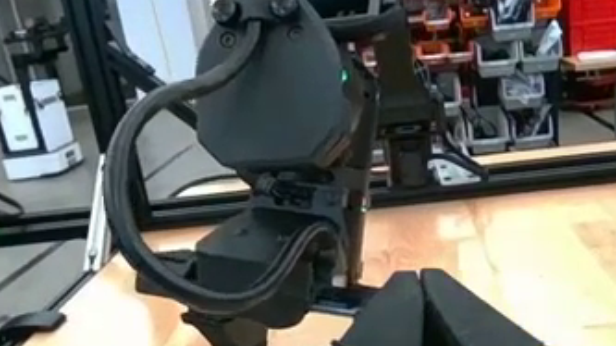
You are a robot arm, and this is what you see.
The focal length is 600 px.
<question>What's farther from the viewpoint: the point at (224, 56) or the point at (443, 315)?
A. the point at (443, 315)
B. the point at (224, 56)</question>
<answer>B</answer>
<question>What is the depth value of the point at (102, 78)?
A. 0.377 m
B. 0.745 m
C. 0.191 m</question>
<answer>B</answer>
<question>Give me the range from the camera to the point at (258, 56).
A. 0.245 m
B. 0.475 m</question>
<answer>A</answer>
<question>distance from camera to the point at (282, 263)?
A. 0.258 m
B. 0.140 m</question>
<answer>A</answer>
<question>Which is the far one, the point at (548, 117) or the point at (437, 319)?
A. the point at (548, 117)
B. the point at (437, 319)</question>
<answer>A</answer>
